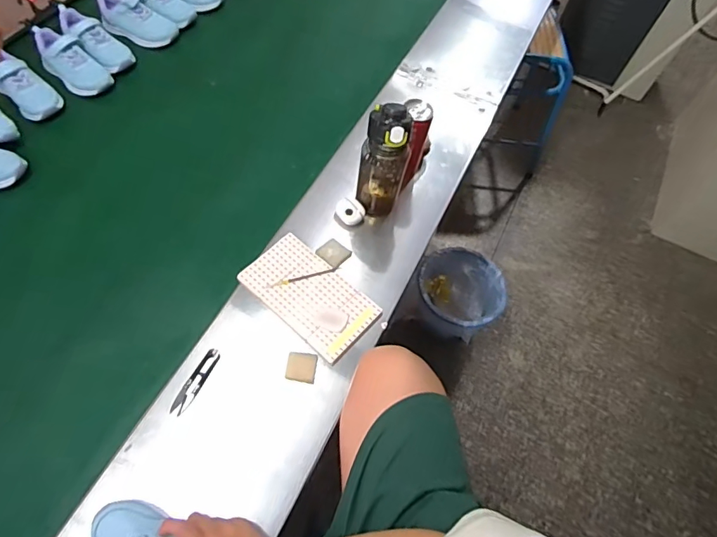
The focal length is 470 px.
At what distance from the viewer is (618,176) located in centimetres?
205.4

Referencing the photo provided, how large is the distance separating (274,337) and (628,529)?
125.2cm

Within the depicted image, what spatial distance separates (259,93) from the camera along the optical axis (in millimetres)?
1034

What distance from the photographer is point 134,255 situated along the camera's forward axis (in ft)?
2.608

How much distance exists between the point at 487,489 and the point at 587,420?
1.323ft

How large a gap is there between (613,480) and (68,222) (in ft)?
5.117

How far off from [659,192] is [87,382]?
84.11 inches

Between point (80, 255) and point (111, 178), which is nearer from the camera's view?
point (80, 255)

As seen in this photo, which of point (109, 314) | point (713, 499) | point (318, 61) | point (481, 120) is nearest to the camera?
point (109, 314)

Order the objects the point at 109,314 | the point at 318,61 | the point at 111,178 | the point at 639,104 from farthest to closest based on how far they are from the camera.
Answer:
the point at 639,104, the point at 318,61, the point at 111,178, the point at 109,314

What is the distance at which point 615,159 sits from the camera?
6.848ft

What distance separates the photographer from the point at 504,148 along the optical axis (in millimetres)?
2015

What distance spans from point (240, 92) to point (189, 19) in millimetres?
267

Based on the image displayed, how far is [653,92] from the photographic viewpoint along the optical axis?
2235mm

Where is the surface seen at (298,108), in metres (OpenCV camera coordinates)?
(-0.133, -0.353, 1.024)

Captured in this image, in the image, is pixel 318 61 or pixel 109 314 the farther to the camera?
pixel 318 61

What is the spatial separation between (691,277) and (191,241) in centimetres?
178.1

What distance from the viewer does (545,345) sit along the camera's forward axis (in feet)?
5.242

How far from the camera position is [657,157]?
2.056 metres

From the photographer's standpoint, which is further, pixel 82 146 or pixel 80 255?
pixel 82 146

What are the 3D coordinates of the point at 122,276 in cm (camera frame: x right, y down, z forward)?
(-39.9, 1.3, 77.5)

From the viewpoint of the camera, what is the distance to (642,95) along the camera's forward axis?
217.5cm

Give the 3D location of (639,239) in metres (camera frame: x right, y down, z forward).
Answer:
(1.112, -0.118, 1.906)
